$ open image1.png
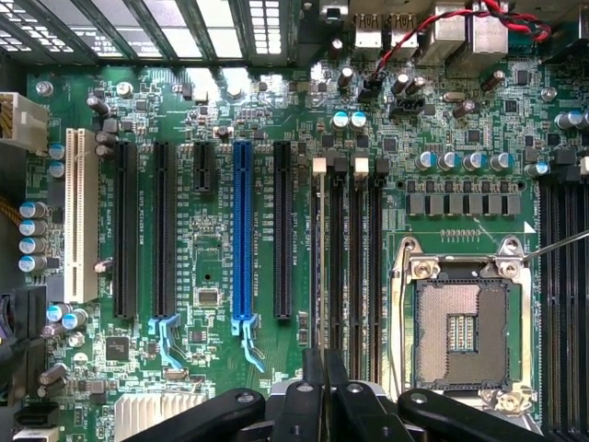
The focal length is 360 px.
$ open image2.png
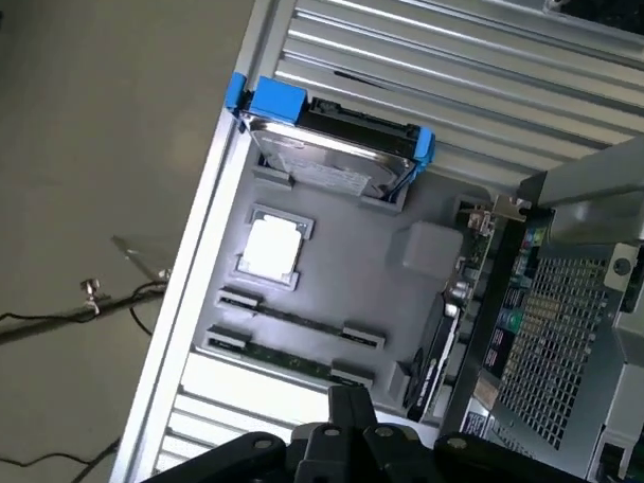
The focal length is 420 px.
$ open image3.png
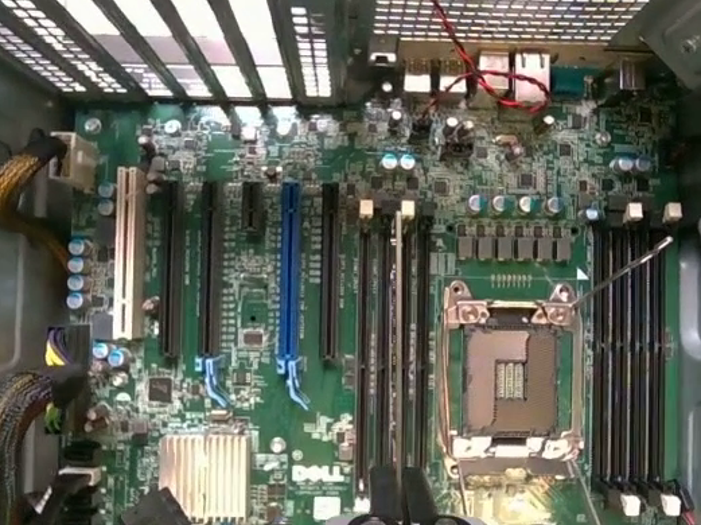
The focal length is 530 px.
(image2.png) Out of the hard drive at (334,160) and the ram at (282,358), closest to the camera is the hard drive.
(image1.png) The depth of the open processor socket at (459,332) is 19.2 centimeters.
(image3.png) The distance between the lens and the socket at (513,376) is 27.6 centimeters.
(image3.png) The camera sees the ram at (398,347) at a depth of 25.9 centimeters.
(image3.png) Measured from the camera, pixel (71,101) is 28.2 centimeters away.
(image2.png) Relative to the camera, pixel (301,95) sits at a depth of 21.6 centimeters.
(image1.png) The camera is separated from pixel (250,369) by 19.1 centimeters.
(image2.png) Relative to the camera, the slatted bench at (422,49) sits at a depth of 38.0 centimeters.
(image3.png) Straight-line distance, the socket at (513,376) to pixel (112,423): 21.1 centimeters.
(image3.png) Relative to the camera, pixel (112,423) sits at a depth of 27.2 centimeters.
